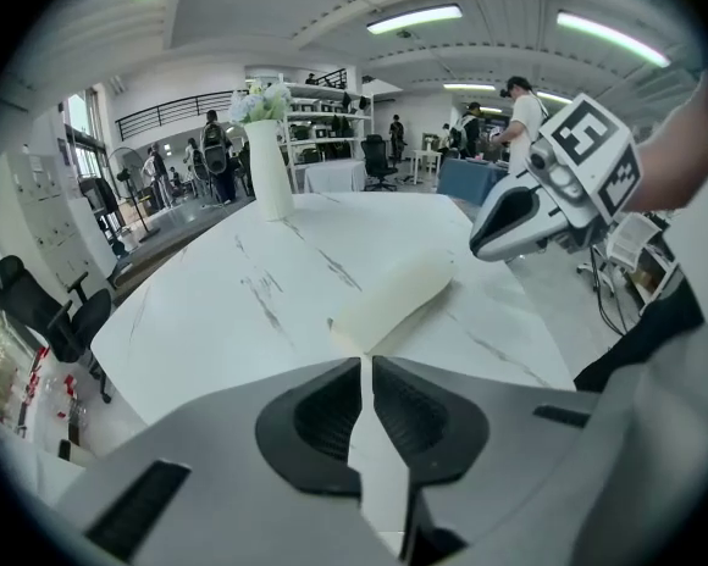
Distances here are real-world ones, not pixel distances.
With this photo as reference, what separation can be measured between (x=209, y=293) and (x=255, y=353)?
0.152 m

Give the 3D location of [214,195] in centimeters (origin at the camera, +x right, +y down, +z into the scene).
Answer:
(-281.1, -168.8, 295.7)

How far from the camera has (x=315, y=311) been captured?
0.214 meters

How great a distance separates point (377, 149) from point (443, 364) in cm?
393.9

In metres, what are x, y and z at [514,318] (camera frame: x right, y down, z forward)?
(0.194, 0.047, 0.177)

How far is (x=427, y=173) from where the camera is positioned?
13.732 ft

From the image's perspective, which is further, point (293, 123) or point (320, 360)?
point (293, 123)

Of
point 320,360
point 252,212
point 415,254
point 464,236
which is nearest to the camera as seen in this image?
point 320,360

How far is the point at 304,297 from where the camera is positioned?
0.768 ft

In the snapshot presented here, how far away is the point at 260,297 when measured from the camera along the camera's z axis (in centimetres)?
23.8

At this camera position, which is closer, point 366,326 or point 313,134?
point 366,326

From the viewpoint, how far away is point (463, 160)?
55.26 inches

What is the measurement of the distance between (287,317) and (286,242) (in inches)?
7.55

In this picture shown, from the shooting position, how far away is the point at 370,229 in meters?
0.365

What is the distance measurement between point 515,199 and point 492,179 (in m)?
1.712

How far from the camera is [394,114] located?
375.8 cm

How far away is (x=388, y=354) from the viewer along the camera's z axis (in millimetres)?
168

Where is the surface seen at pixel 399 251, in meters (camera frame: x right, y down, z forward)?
(0.076, -0.052, 0.296)

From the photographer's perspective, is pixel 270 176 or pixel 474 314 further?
pixel 270 176

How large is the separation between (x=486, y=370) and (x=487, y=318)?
0.217 feet

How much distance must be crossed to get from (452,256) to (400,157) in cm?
540.1

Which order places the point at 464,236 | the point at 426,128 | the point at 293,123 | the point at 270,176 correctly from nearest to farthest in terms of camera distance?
the point at 464,236 < the point at 270,176 < the point at 293,123 < the point at 426,128

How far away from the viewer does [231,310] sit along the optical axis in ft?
0.727
